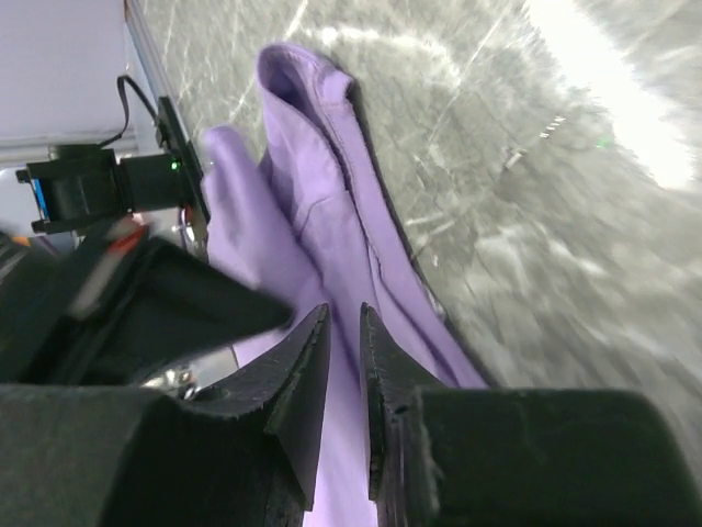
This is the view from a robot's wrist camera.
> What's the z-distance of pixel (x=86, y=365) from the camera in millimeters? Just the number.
171
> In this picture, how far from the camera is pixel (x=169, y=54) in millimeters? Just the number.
469
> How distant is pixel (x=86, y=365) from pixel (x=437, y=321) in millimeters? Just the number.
144
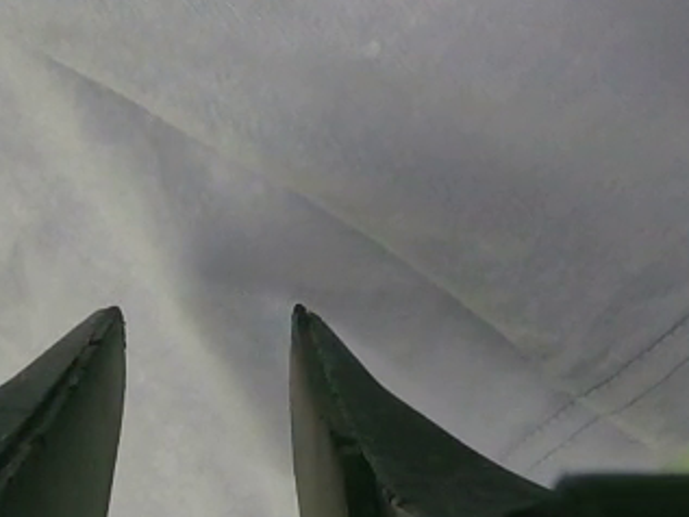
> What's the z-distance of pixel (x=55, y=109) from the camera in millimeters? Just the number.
156
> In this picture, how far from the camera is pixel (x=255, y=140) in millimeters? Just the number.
156
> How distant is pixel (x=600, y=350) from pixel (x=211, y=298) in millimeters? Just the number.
78
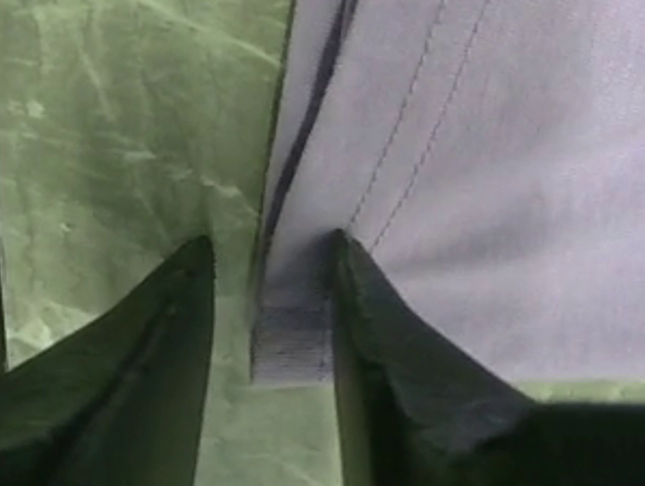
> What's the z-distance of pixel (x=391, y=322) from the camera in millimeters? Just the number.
105
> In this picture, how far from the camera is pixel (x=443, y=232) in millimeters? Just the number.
152
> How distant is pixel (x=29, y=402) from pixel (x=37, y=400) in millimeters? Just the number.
1
